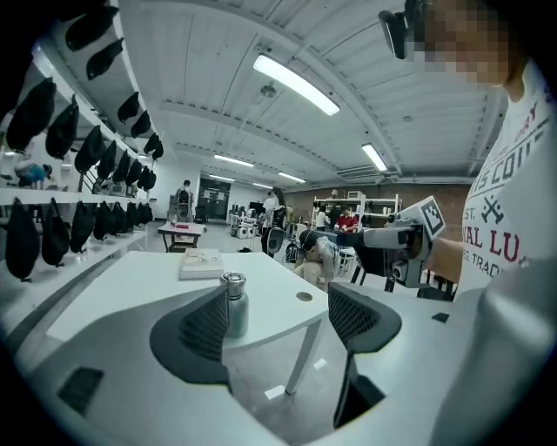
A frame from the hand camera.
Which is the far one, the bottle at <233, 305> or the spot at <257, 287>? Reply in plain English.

Probably the spot at <257, 287>.

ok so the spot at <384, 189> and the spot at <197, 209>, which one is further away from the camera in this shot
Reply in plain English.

Farther: the spot at <197, 209>

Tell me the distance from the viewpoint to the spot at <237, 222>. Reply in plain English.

About 4.97 meters.

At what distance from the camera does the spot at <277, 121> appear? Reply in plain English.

It's roughly 2.26 meters from the lens.

